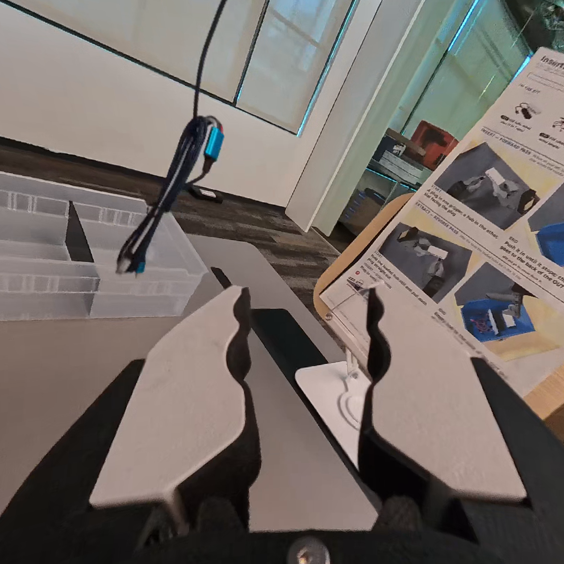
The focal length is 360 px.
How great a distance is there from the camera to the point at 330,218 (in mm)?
3920

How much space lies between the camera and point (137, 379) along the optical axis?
88 mm

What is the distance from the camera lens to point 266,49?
3006 millimetres

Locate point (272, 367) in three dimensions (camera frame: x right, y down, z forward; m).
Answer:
(-0.012, 0.148, 0.594)

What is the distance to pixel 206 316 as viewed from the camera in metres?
0.11

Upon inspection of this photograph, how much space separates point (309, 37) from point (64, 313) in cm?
335.5

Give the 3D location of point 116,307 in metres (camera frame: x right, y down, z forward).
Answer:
(-0.229, 0.042, 0.532)

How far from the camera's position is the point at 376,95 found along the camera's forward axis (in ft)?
10.37

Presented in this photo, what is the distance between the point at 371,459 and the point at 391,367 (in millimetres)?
24

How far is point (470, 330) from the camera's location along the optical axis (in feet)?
1.36

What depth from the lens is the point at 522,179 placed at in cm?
42.8

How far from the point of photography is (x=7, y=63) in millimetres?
2308

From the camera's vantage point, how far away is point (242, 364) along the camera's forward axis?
107mm

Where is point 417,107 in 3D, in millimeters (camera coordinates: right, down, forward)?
(1570, -1946, 4143)
